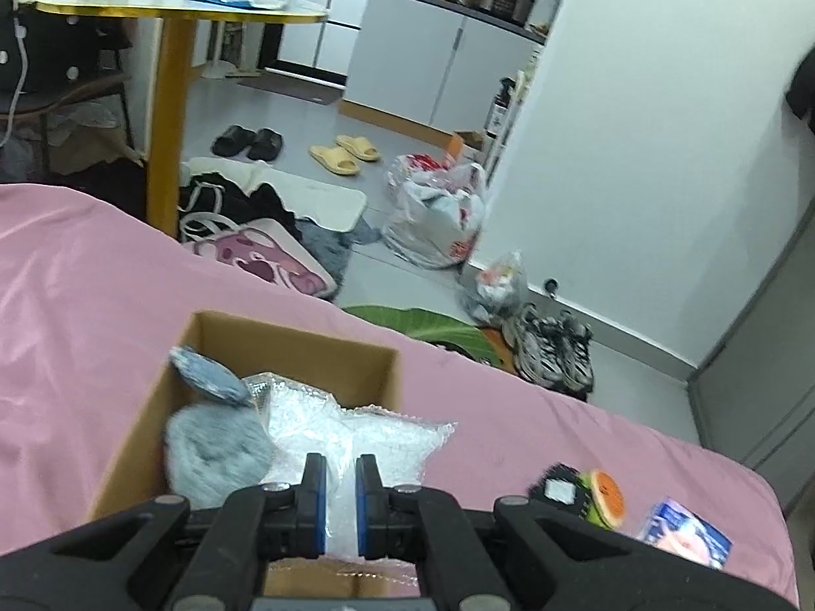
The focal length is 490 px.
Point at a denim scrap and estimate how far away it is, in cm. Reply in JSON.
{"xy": [210, 374], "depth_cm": 29.3}
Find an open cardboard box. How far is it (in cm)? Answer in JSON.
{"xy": [130, 436], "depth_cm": 25.2}
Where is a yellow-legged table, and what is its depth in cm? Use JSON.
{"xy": [170, 108], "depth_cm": 85.7}
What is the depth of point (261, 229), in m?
1.214
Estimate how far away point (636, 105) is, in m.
1.000
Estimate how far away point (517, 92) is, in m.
1.294
